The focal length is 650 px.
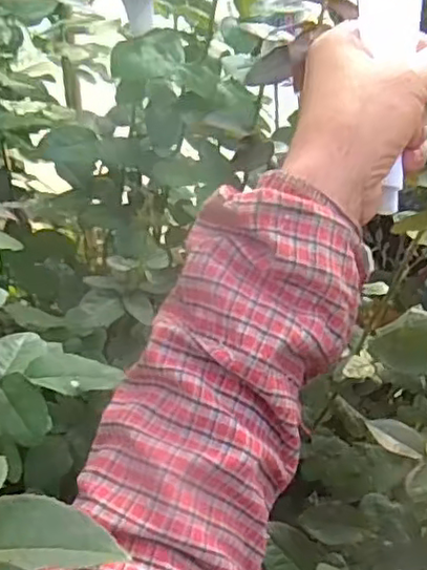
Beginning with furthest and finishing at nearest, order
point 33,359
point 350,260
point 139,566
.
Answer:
point 33,359
point 350,260
point 139,566

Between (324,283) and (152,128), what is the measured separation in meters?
0.380

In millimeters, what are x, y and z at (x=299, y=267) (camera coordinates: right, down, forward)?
(39, -7, 294)

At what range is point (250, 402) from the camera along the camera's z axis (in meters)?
0.295

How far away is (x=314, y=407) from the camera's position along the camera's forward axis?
0.638 meters

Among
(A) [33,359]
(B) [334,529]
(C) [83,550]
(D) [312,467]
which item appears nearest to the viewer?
(C) [83,550]

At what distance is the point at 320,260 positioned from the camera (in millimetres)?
298

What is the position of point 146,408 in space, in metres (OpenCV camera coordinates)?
(-0.030, 0.057, 0.292)

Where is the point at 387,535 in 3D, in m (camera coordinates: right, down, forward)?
(0.118, 0.169, 0.410)

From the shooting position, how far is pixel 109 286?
0.520 m

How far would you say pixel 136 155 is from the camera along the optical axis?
65.0 cm

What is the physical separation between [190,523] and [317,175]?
0.171 metres

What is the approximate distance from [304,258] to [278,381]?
57mm

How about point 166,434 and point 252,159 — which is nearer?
point 166,434

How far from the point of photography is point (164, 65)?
0.572m

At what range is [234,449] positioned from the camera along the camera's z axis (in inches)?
11.04

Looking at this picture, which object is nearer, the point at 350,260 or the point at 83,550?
the point at 83,550

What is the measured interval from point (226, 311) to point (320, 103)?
120 millimetres

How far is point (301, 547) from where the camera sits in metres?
0.427

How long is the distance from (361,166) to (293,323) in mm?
87

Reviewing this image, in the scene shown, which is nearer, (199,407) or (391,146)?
(199,407)

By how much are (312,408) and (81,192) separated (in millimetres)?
336

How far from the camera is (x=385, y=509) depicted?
0.419 m
